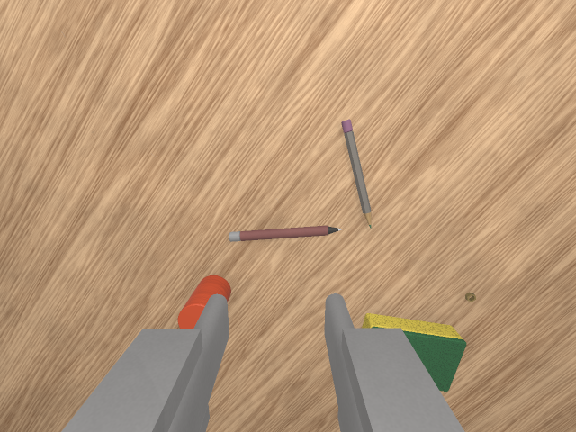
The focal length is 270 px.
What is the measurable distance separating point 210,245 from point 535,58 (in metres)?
0.39

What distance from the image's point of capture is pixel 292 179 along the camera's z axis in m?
0.30

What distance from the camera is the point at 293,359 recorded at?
0.36 meters

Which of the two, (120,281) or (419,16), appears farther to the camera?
(120,281)

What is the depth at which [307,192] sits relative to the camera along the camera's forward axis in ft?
1.00

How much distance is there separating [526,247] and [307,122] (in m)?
0.29

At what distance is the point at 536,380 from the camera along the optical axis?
367mm

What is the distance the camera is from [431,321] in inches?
13.61

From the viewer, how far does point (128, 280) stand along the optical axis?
1.101 ft

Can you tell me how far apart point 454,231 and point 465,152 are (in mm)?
89

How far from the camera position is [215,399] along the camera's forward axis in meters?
0.38

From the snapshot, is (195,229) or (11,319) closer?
(195,229)

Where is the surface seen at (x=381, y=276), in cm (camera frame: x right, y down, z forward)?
(11.3, 7.4, 33.0)

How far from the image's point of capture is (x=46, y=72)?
0.908 feet

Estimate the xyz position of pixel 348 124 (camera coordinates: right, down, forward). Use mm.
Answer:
(62, -93, 277)

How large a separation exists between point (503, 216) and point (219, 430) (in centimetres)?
47.3

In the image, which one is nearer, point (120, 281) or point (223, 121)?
point (223, 121)
